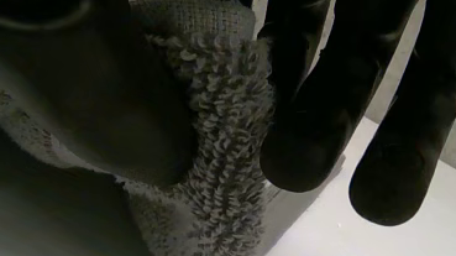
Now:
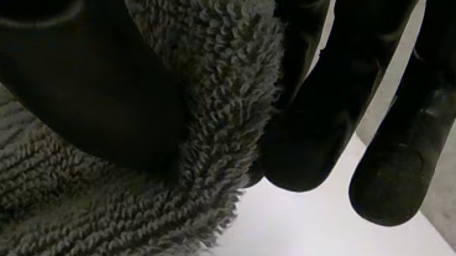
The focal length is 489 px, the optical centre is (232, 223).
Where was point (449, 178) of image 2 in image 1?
out of view
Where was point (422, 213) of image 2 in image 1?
out of view
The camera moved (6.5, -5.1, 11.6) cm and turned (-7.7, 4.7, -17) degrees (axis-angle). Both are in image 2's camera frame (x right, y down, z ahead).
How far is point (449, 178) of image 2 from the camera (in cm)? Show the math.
In image 1: out of view, so can't triangulate
Estimated depth ~ 51.2 cm
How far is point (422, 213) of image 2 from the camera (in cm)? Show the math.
In image 1: out of view, so can't triangulate
Estimated depth ~ 53.6 cm
